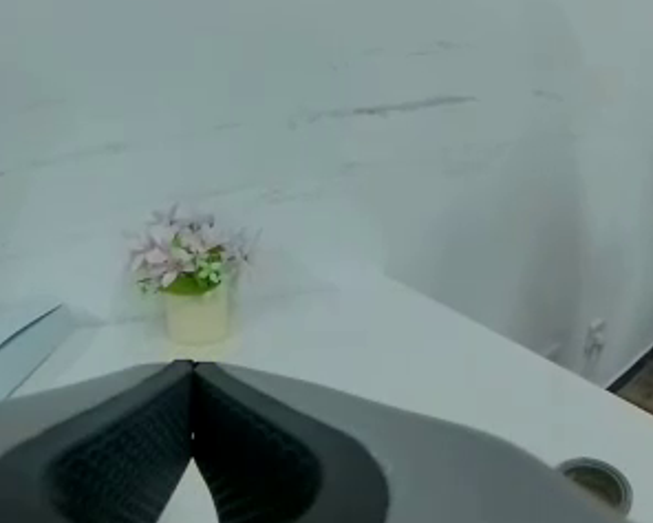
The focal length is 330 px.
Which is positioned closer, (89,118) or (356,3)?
(89,118)

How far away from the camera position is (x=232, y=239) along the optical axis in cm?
45.3

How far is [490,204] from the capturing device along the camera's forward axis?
72.0 centimetres

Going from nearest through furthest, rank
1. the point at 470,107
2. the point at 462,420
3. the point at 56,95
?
the point at 462,420 → the point at 56,95 → the point at 470,107

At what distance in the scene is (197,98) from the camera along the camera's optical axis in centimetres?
47.3

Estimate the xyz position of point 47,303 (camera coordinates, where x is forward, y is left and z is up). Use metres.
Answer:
(0.444, 0.466, -0.093)

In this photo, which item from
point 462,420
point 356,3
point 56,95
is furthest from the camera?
point 356,3

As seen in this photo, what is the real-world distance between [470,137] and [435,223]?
18.7 centimetres

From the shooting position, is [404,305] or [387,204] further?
[387,204]

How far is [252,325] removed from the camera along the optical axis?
508mm

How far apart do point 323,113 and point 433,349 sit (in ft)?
1.307

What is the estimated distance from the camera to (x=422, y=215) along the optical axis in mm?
664

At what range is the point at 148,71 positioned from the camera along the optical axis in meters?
0.433

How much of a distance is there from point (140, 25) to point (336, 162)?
1.368 feet

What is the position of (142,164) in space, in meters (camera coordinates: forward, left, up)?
(0.466, 0.291, 0.156)

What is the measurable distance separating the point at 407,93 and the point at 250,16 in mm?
317

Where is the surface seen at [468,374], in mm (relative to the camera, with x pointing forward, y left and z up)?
(365, -151, -116)

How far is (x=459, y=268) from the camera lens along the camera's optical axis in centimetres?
72.4

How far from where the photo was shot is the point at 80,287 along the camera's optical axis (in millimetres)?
475

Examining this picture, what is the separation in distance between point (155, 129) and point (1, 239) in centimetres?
35.7

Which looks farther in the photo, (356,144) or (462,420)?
(356,144)

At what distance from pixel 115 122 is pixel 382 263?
540mm

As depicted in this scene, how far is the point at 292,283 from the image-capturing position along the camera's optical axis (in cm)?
60.4
